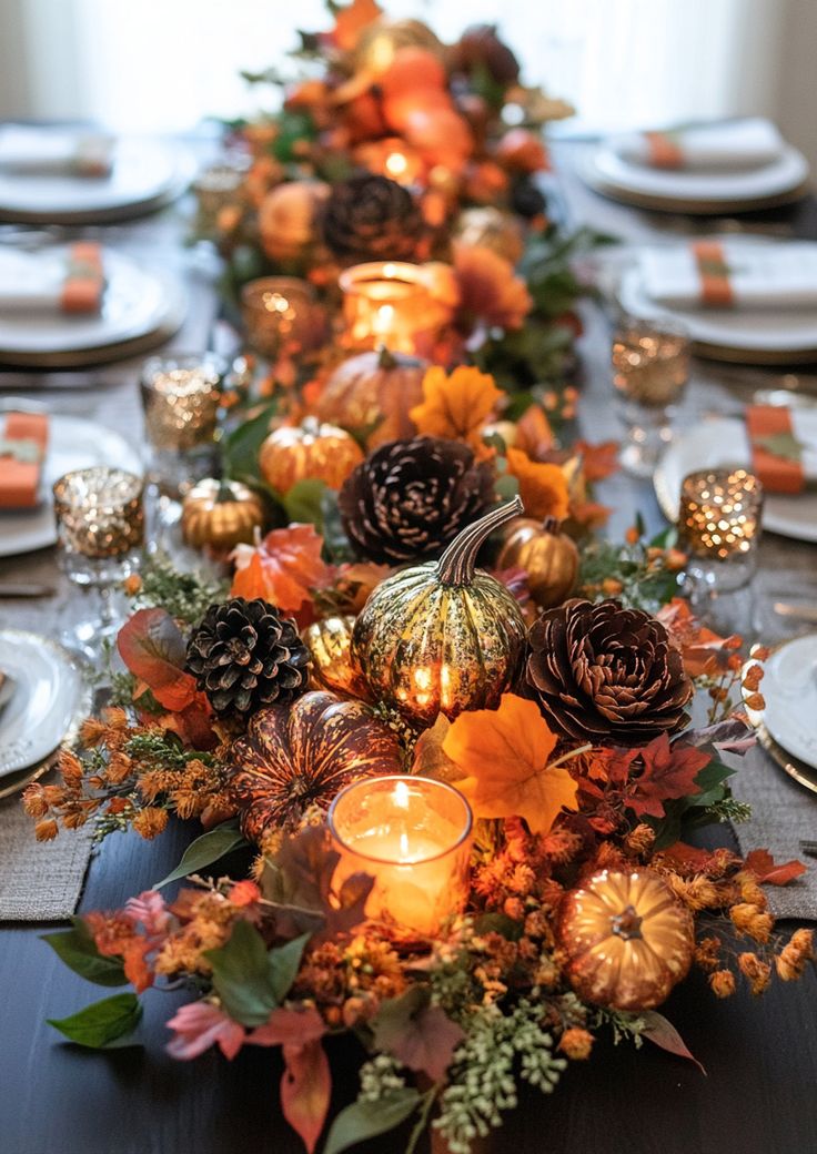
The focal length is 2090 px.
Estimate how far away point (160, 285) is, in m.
2.116
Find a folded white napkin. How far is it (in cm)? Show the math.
Pixel: (705, 147)
Endpoints: (613, 149), (784, 142)
Size in the image = √((784 − 613)² + (149 − 142)²) = 171 px
Real size ≈ 20.4 cm
Depth = focal length × real size ÷ size in the image = 2090 × 20.4 ÷ 171 = 249.3 cm
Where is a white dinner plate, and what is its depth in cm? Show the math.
Pixel: (697, 182)
Endpoints: (584, 178), (804, 184)
Size in the image = √((804 − 584)² + (184 − 178)²) = 220 px
Real size ≈ 25.7 cm
Depth = focal length × real size ÷ size in the image = 2090 × 25.7 ÷ 220 = 244.2 cm
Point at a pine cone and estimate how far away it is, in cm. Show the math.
Pixel: (607, 672)
Endpoints: (531, 630), (687, 718)
Size in the image = √((687 − 531)² + (718 − 630)²) = 179 px
Real size ≈ 10.7 cm
Depth = focal length × real size ÷ size in the image = 2090 × 10.7 ÷ 179 = 124.9 cm
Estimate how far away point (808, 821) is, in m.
1.358
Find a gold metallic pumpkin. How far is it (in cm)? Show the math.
Pixel: (442, 631)
Endpoints: (399, 708), (518, 497)
Size in the image = √((518 − 399)² + (708 − 497)²) = 242 px
Real size ≈ 14.8 cm
Depth = focal length × real size ÷ size in the image = 2090 × 14.8 ÷ 242 = 127.8 cm
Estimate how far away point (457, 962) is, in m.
1.134
